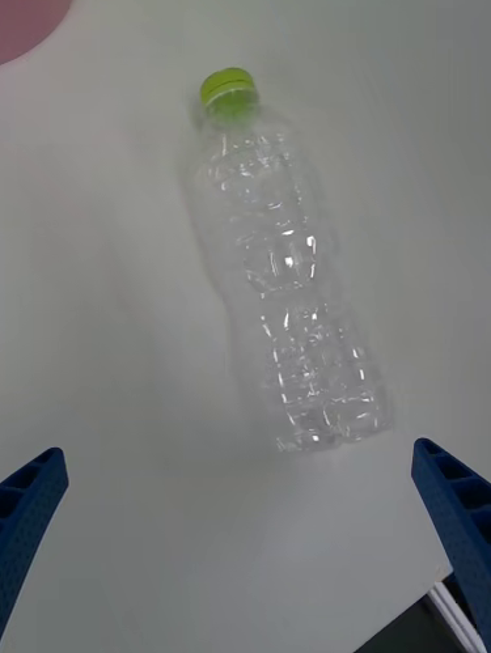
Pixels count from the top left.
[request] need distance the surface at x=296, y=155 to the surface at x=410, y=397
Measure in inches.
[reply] 5.8 inches
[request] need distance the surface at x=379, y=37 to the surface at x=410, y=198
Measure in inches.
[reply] 4.3 inches
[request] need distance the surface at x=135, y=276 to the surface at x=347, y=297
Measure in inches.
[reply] 4.5 inches
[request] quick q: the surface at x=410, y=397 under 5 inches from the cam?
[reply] No
